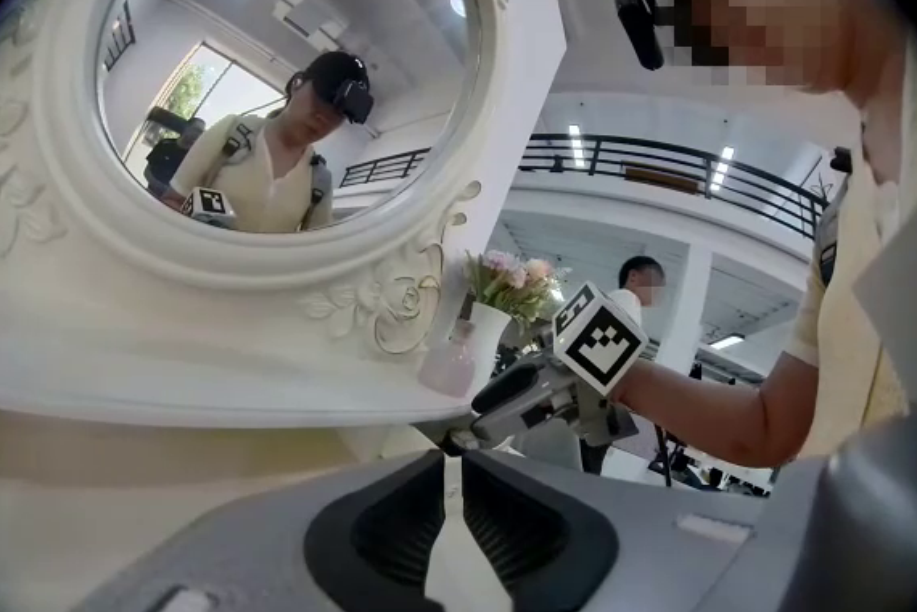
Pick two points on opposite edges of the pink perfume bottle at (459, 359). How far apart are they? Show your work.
Physical size ≈ 6.8 cm
Edges: (434, 348), (475, 366)
Size in the image = sqrt((475 - 434)^2 + (366 - 348)^2) = 45 px
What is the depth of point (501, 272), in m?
0.392
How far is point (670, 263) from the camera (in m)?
1.933
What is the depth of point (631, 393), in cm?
20.6
